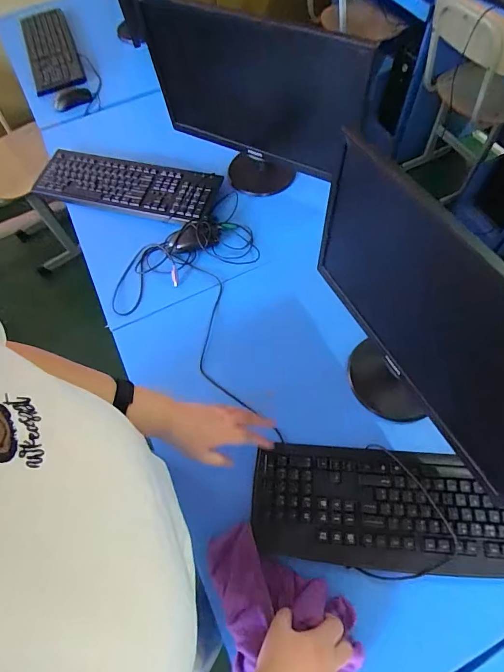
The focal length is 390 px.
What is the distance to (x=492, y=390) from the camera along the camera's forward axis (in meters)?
0.456

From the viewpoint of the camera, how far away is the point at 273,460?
0.599 meters

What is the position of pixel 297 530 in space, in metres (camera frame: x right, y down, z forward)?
(0.066, 0.283, 0.561)

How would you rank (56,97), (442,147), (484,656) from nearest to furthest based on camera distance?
(484,656)
(56,97)
(442,147)

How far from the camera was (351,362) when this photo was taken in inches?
27.76

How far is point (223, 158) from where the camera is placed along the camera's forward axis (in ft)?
2.991

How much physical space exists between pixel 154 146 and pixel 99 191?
18.6cm

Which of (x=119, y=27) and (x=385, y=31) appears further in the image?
(x=385, y=31)

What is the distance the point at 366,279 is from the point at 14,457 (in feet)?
1.922

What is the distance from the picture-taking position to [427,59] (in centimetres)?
141.3

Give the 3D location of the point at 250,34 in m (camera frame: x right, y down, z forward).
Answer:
(-0.002, -0.526, 0.672)

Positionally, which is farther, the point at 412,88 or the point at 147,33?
the point at 412,88

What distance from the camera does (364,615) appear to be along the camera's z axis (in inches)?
20.91

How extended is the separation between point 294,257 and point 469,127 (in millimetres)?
1217

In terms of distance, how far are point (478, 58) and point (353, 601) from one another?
61.46 inches

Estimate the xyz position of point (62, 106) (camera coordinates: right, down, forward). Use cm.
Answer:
(-55.0, -66.3, 111.7)

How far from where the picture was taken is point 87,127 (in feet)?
3.521

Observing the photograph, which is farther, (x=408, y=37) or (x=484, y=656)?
(x=408, y=37)

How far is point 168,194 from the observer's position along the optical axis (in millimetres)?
889

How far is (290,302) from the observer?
767 millimetres

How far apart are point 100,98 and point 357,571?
4.316 ft

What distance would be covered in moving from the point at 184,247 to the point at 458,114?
133.7cm

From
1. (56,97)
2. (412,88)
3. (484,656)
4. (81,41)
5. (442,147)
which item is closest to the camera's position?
(484,656)
